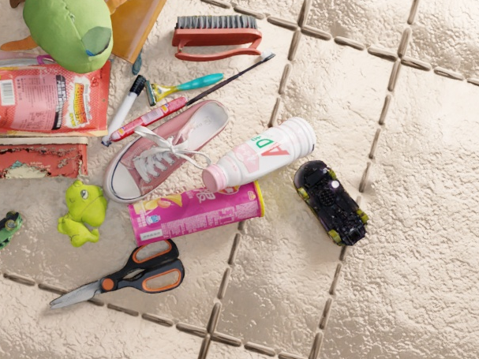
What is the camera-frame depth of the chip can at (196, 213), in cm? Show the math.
Edges: (132, 225), (262, 194)
True span across the view ≈ 21.5 cm
Span in the image = √((262 - 132)² + (225 - 194)²) = 134 px
Focal length ≈ 720 px
Depth = focal length · true span / span in the image = 720 · 21.5 / 134 = 115.5 cm
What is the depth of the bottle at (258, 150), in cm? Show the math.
Edges: (203, 182), (313, 129)
True span across the view ≈ 19.2 cm
Span in the image = √((313 - 203)² + (182 - 129)²) = 122 px
Depth = focal length · true span / span in the image = 720 · 19.2 / 122 = 113.3 cm
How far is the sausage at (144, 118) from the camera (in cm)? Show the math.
Edges: (101, 143), (186, 98)
True span across the view ≈ 15.6 cm
Span in the image = √((186 - 101)² + (143 - 98)²) = 96 px
Depth = focal length · true span / span in the image = 720 · 15.6 / 96 = 117.0 cm
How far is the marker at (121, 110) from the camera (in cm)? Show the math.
Edges: (144, 76), (102, 145)
True span across the view ≈ 13.1 cm
Span in the image = √((144 - 102)² + (145 - 76)²) = 81 px
Depth = focal length · true span / span in the image = 720 · 13.1 / 81 = 116.4 cm
